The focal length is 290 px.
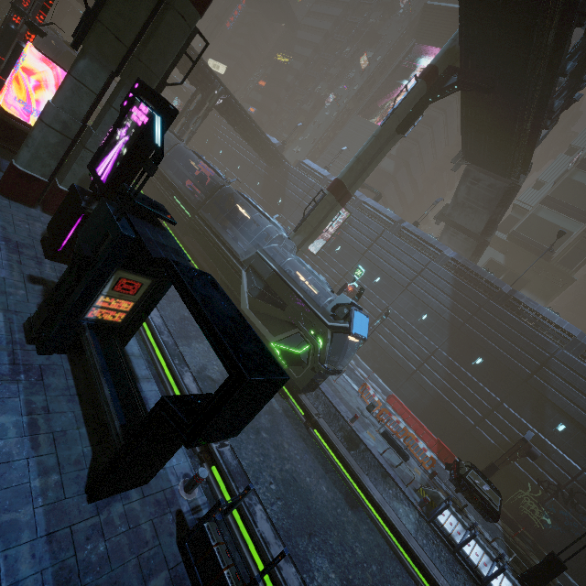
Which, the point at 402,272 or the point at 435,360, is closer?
the point at 435,360

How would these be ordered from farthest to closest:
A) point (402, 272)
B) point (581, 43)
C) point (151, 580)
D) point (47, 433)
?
point (402, 272)
point (581, 43)
point (47, 433)
point (151, 580)

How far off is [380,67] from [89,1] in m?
46.9

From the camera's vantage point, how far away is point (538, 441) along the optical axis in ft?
72.0

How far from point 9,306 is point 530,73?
81.3 feet

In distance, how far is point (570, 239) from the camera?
121 ft

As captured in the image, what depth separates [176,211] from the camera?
2198 cm

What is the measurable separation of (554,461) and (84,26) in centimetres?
3490

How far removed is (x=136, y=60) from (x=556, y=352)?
31.6m

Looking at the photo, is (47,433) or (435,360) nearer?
(47,433)

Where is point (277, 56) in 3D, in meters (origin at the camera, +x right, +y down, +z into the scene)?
(-3.26, -51.09, 63.25)

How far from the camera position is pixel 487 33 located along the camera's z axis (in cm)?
1577

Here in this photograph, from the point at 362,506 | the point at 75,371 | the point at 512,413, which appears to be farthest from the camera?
the point at 512,413

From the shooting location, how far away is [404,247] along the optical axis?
30.4 metres

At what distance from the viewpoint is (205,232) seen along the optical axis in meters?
19.6

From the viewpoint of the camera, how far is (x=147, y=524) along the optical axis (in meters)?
5.27

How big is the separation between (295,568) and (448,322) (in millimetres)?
24859

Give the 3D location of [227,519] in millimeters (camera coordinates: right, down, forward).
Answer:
(-1661, 5749, 7434)

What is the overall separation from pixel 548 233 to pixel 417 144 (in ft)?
76.4

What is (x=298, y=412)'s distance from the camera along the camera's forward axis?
14.2m

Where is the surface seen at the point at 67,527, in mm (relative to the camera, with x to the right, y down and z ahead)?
(-3463, 3604, 4496)

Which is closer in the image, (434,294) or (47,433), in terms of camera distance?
(47,433)

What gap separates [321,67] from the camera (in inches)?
2376
